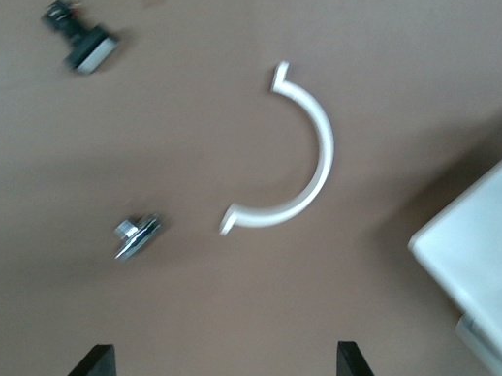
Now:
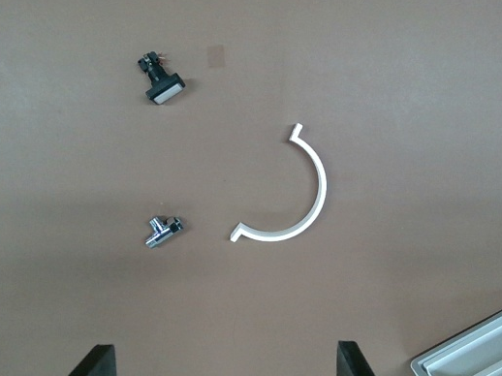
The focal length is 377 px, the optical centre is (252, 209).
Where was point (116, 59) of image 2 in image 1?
[14, 20]
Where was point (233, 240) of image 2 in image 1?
[226, 230]
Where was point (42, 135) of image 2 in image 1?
out of view
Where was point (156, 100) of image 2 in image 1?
[83, 68]
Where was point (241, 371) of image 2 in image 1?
[267, 369]
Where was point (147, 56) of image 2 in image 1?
[55, 7]
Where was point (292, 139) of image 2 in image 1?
[275, 86]
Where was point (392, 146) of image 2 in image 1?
[408, 69]
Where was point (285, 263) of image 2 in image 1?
[295, 241]
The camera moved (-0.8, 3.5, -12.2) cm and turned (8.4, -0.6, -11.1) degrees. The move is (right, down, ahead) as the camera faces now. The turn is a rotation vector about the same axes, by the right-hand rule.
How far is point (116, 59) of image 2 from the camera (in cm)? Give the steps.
Match in image 1: (14, 20)
Lens distortion: small
Without the rotation = (14, 20) rotated by (-8.4, 0.6, 11.1) degrees = (68, 48)
Parallax in x = 68 - 116 = -48 px
Pixels from centre = 68 - 252 = -184 px
Depth = (focal length × move right - pixels from centre × move ahead) / parallax = (377 × (-0.8) - (-184) × (-12.2)) / (-48) = (-301.6 - 2244.8) / (-48) = -2546.4 / (-48) = 53.1 cm
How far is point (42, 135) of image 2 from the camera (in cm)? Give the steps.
Match in image 1: out of view, so can't triangulate
Estimated depth ≈ 53.7 cm
